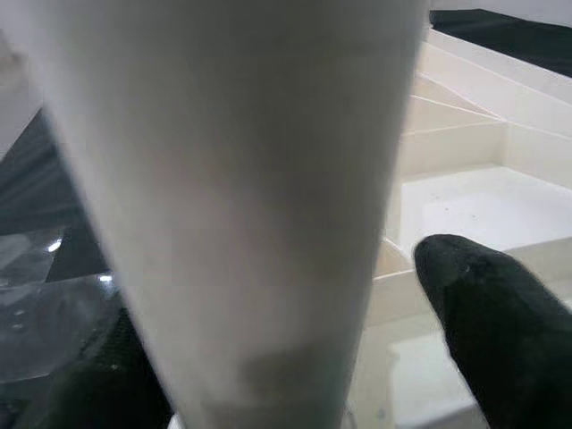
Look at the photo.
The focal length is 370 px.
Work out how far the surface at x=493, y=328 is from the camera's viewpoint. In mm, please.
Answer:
It's about 67 millimetres away.
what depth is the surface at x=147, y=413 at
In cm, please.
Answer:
6.5 centimetres, roughly.
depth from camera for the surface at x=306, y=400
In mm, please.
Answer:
Its depth is about 68 millimetres.
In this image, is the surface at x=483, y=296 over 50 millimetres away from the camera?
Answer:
Yes.
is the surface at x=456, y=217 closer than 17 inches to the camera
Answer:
Yes.
